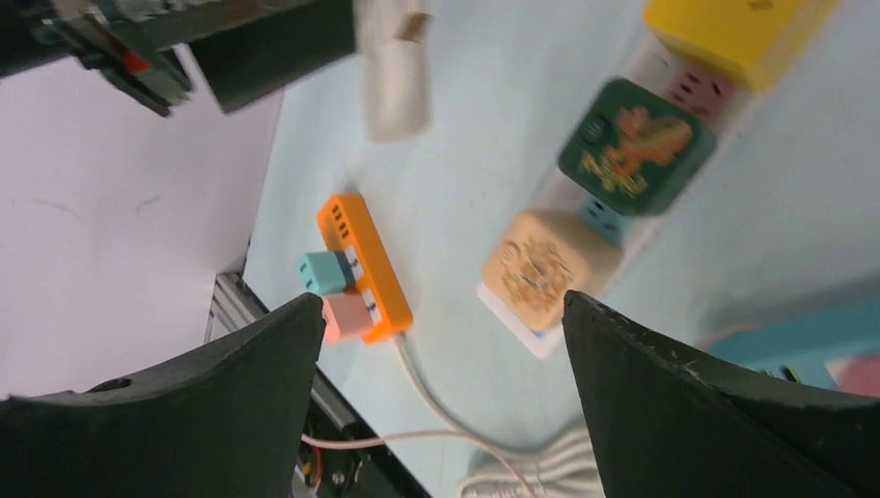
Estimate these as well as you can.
Moving the yellow cube @ (746, 36) so it sits at the plug @ (325, 270): farther from the camera, or closer to the camera? Answer: farther
right or left: where does the yellow cube @ (746, 36) have to go to get to the plug @ (325, 270)? Answer: left
In the image, should the yellow cube @ (746, 36) move up or down to reach the plug @ (325, 270)? Answer: down
